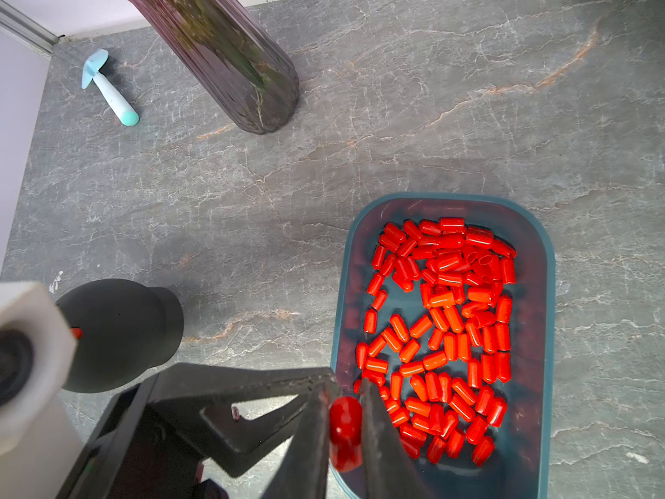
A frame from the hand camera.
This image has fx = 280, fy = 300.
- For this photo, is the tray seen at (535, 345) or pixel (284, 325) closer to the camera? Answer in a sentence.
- Of the tray seen at (535, 345) and pixel (284, 325), nearest the camera position is the tray seen at (535, 345).
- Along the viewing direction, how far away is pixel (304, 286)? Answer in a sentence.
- The estimated depth of pixel (304, 286) from the camera is 33.5 cm.
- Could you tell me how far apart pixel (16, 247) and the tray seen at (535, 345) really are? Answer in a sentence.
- The real-world distance between pixel (16, 247) and the tray seen at (535, 345) is approximately 78.4 cm.
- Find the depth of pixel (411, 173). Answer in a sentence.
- By my estimate, pixel (411, 173) is 31.0 cm from the camera.
